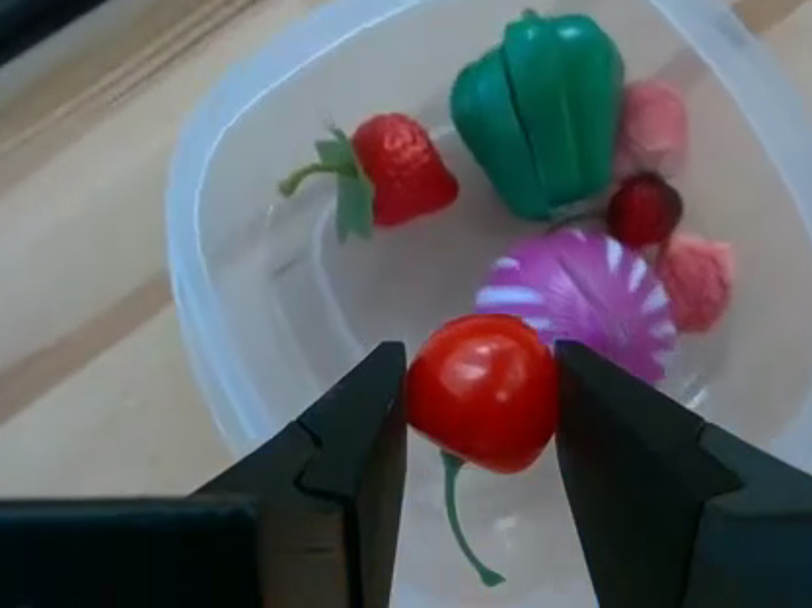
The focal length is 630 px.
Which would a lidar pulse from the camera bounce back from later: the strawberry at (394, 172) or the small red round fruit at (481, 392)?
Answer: the strawberry
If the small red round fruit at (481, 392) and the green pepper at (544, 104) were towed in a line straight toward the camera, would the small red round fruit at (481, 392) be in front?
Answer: yes
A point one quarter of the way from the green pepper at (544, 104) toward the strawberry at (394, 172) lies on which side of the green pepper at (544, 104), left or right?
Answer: left
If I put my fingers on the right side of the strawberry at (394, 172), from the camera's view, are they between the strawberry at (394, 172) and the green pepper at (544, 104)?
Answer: yes
